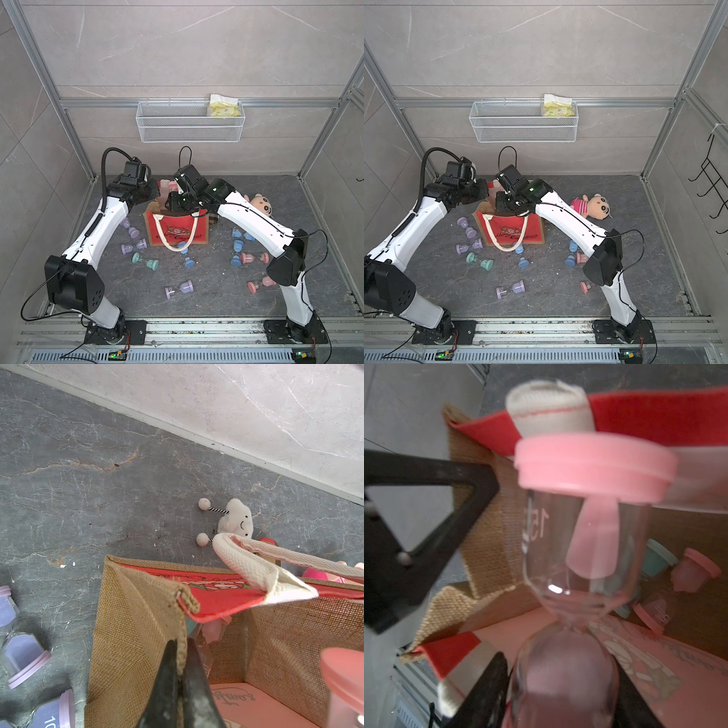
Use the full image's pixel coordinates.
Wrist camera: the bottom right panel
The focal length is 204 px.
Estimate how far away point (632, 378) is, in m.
0.34
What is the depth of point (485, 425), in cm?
10.6
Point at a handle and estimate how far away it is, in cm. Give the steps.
Pixel: (549, 408)
Opposite edges: (507, 410), (588, 403)
Size in the image = √((588 - 507)² + (410 - 403)²) = 81 px
Actual size ≈ 3.1 cm
Distance = focal length · actual size / size in the image = 204 · 3.1 / 81 = 7.8 cm
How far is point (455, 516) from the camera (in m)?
0.11
